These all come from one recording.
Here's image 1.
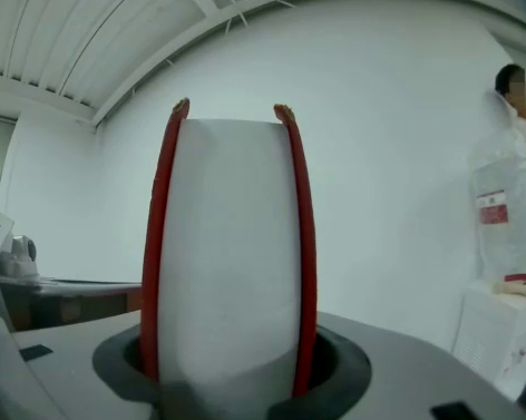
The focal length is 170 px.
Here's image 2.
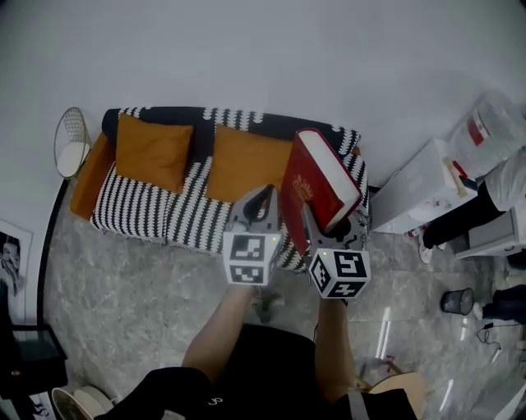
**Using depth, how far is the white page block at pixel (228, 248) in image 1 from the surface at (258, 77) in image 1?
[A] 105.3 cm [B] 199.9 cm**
A

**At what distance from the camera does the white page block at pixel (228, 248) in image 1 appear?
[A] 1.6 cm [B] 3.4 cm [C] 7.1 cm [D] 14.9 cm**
C

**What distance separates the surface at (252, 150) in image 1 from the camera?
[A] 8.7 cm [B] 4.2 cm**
A

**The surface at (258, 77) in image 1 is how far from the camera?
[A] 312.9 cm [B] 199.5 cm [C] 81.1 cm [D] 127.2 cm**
C

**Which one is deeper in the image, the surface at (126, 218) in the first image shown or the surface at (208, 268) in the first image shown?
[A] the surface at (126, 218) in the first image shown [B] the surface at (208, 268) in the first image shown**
A

